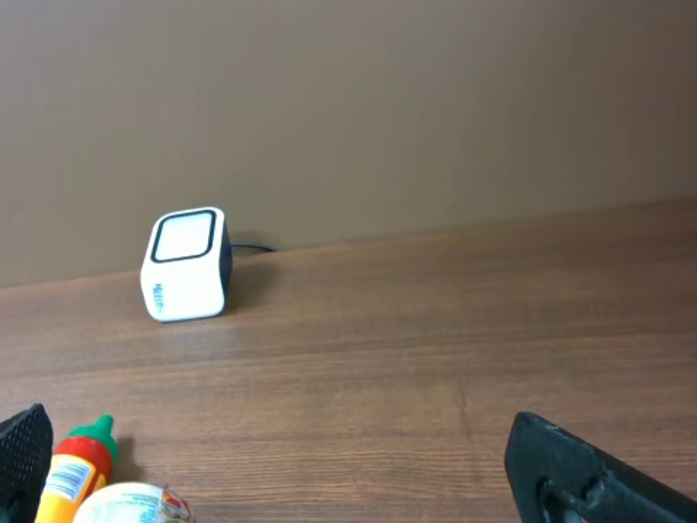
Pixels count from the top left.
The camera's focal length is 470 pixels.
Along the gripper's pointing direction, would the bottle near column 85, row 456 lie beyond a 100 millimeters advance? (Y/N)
Y.
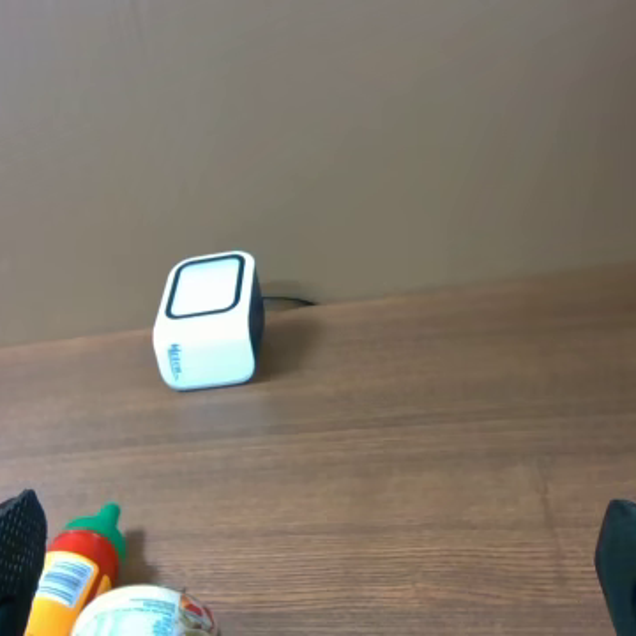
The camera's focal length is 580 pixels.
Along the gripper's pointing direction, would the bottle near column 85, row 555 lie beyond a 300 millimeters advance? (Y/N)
N.
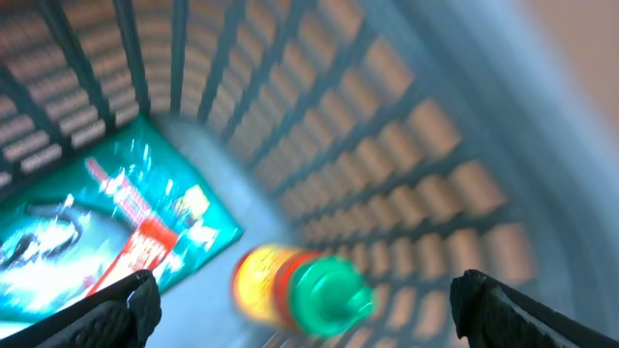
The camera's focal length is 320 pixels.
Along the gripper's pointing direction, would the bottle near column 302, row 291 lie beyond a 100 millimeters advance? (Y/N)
N.
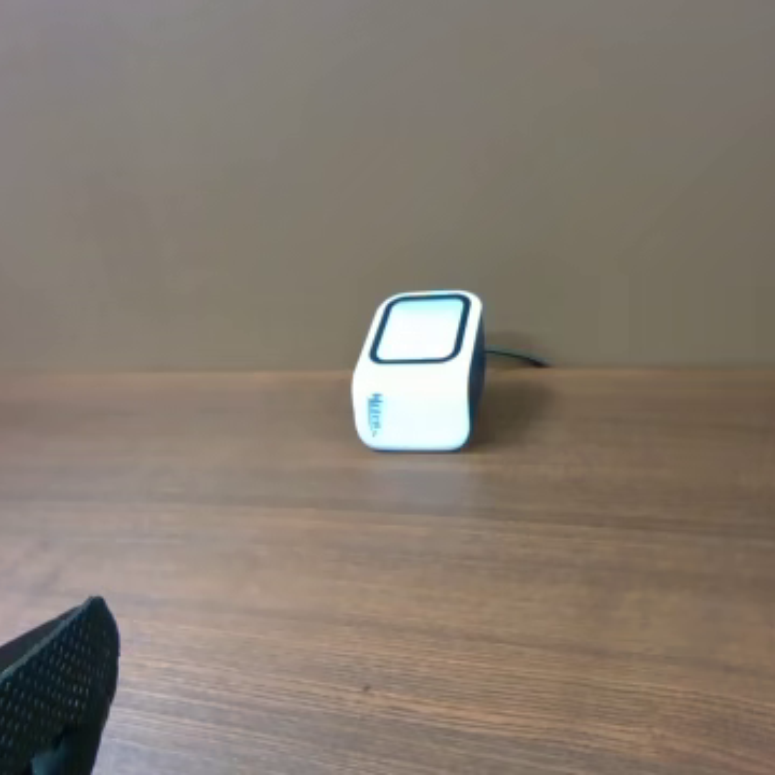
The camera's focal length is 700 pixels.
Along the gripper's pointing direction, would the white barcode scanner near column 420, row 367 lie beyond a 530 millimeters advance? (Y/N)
N.
